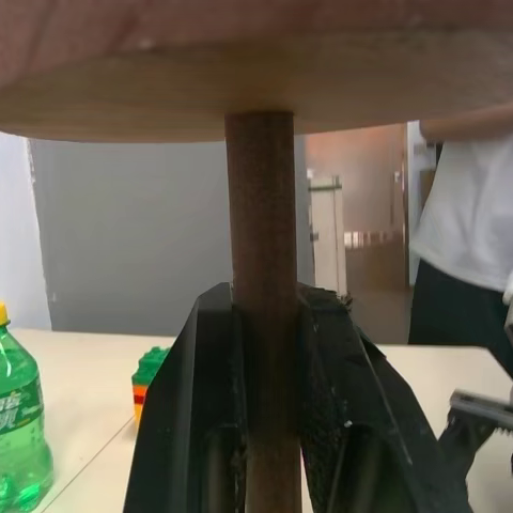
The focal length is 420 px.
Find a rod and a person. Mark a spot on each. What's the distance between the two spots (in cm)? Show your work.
Rod: at (260, 214), depth ≈ 7.5 cm
Person: at (491, 202), depth ≈ 69.1 cm
Difference across the image ≈ 44.3 cm
Depth difference = 69.1 - 7.5 = 61.6 cm
Straight-line distance = sqrt(difference across the image^2 + depth difference^2) = sqrt(44.3^2 + 61.6^2) = 75.9 cm
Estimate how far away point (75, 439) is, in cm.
40.0
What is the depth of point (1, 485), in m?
0.303
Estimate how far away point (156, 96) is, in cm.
6.2
